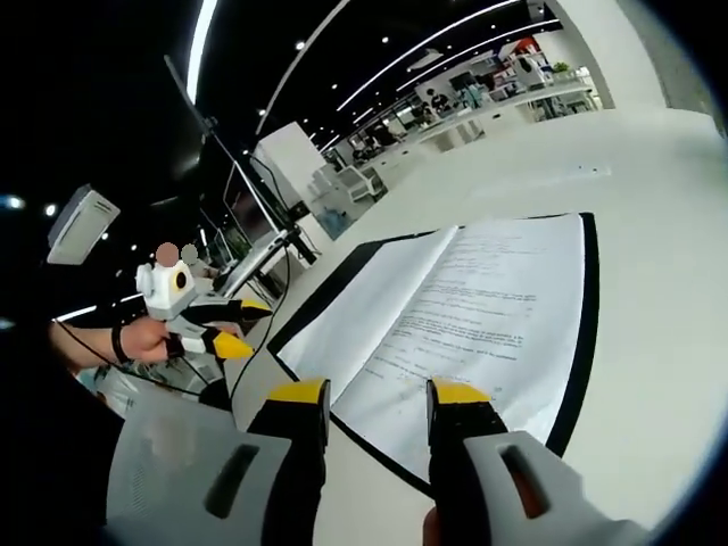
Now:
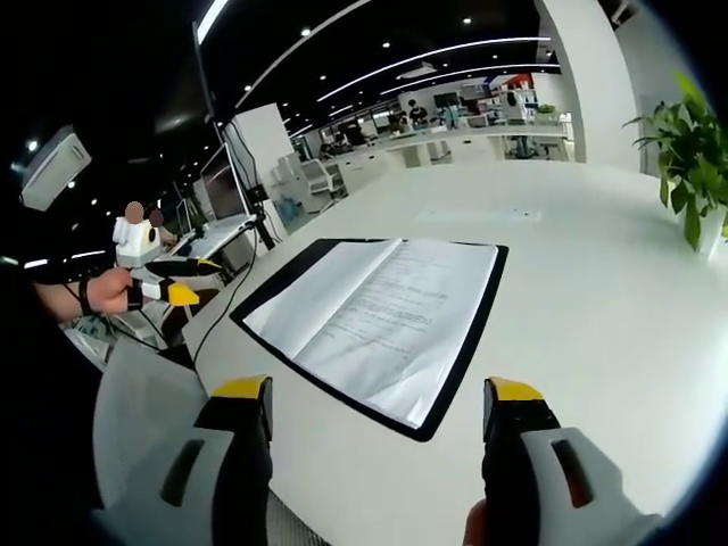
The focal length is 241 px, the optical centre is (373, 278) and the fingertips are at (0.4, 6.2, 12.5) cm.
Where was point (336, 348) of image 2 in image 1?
[385, 395]
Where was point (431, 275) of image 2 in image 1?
[506, 269]
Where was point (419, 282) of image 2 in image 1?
[491, 281]
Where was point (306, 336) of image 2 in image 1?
[348, 373]
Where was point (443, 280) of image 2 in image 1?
[523, 273]
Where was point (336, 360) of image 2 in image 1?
[387, 412]
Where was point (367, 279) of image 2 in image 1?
[422, 286]
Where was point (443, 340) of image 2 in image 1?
[545, 373]
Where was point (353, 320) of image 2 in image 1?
[406, 350]
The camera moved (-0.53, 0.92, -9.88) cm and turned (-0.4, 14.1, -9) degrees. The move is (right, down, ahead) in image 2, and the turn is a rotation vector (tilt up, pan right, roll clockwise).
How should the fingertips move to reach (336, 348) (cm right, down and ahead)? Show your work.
Same point in image 1: (385, 395)
Lens distortion: too large to triangulate
Depth by eye: about 28.2 cm
Right of the camera: about -4.5 cm
Down from the camera: about 8.6 cm
From the fingertips = (right, down, depth) - fingertips = (-4.5, 8.6, 28.2) - (0.4, 6.2, 12.5) = (-4.9, 2.4, 15.7) cm
Between the fingers? no
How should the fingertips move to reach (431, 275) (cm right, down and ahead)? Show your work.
Same point in image 1: (506, 269)
Lens distortion: too large to triangulate
Depth by eye: about 34.3 cm
Right of the camera: about 8.5 cm
Down from the camera: about -0.4 cm
From the fingertips = (right, down, depth) - fingertips = (8.5, -0.4, 34.3) - (0.4, 6.2, 12.5) = (8.1, -6.6, 21.8) cm
Between the fingers? no
